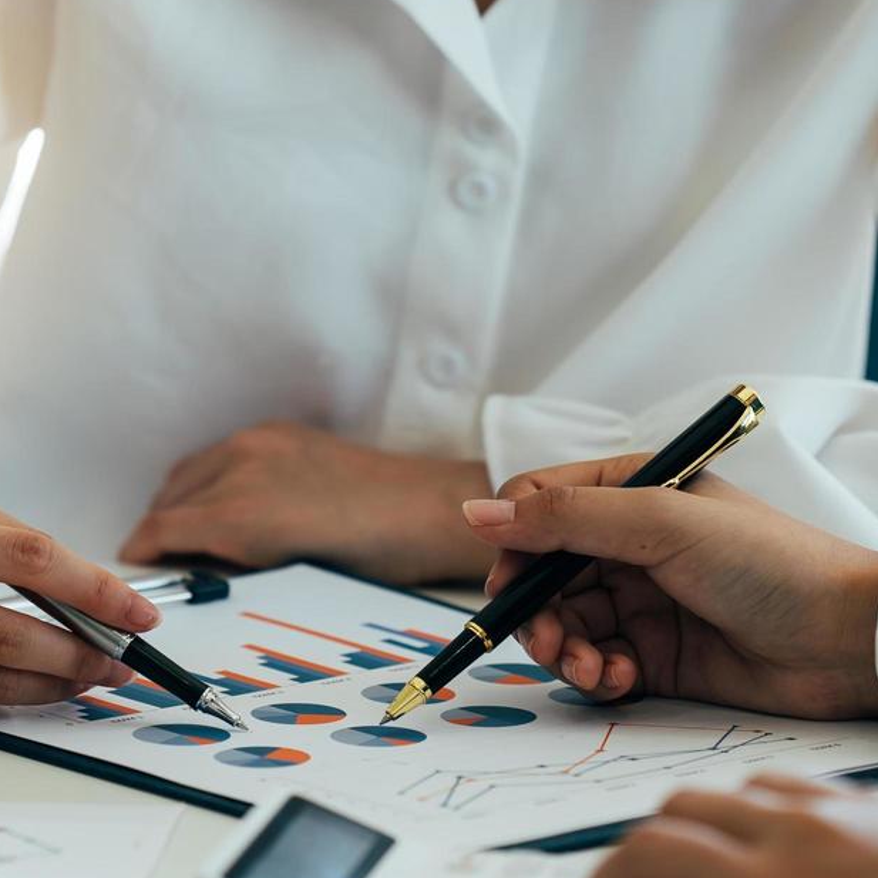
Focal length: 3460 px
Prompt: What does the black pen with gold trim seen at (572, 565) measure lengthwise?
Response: 5.3 inches.

